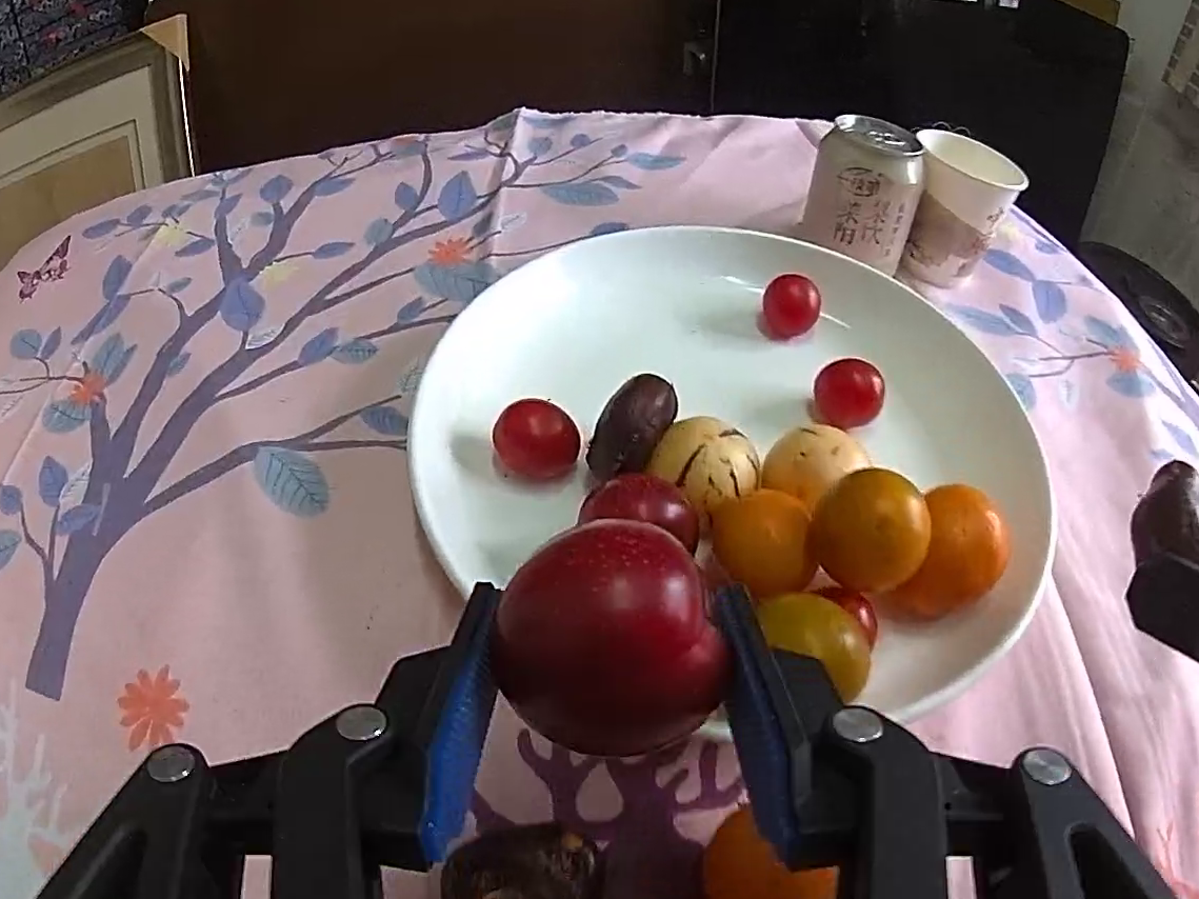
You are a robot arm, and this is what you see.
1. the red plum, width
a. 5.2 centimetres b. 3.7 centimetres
b
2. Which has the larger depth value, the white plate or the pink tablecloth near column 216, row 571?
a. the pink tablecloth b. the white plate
b
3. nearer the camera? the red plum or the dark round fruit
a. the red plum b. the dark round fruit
a
